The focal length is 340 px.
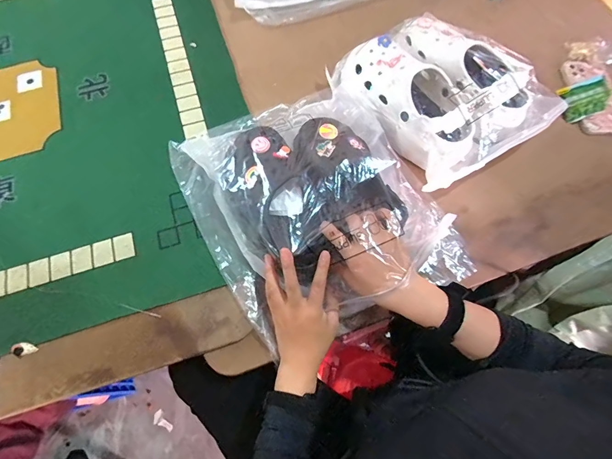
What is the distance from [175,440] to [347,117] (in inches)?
38.62

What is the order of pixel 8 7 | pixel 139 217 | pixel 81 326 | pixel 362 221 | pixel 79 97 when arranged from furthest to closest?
pixel 8 7 > pixel 79 97 > pixel 139 217 > pixel 81 326 > pixel 362 221

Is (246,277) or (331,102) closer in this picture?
(246,277)

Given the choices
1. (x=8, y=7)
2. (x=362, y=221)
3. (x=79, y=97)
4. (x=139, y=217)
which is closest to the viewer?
(x=362, y=221)

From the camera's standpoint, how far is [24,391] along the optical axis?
0.442m

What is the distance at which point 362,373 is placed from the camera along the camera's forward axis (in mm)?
617

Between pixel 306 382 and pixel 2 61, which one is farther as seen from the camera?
pixel 2 61

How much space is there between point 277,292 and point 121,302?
0.223 meters

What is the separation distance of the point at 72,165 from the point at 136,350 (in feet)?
1.074

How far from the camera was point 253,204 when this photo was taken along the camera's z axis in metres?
0.474

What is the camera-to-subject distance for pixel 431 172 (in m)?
0.511

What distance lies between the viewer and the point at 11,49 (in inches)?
25.59

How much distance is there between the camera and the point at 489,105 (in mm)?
512

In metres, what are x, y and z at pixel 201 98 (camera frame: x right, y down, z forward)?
(-0.187, -0.234, 0.607)

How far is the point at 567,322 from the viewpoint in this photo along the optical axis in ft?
1.603

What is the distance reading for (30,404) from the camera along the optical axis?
1.434ft

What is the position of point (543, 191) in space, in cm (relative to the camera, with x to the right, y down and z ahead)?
(38.6, -6.2, 55.3)

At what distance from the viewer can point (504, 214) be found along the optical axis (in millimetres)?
539

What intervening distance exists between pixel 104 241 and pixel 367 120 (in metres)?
0.441

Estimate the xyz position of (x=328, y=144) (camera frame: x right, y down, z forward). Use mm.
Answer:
(33, -123, 493)

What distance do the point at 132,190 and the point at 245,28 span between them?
1.298 feet

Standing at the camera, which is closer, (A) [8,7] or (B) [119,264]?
(B) [119,264]

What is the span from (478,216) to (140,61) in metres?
0.660
